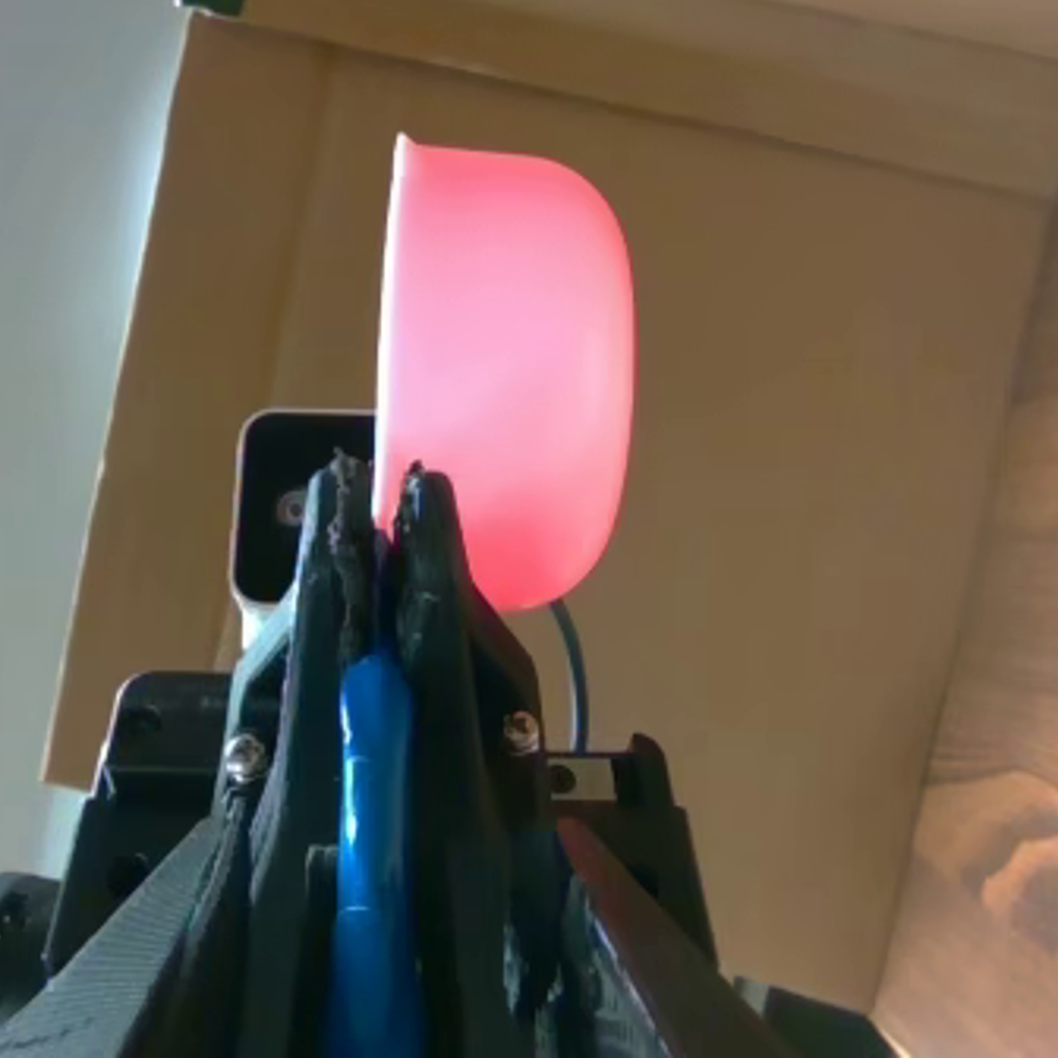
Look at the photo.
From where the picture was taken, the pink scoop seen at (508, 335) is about 13.1 cm away.
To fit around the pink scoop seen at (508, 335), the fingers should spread 3.3 cm.
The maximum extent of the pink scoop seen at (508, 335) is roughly 6.2 cm.
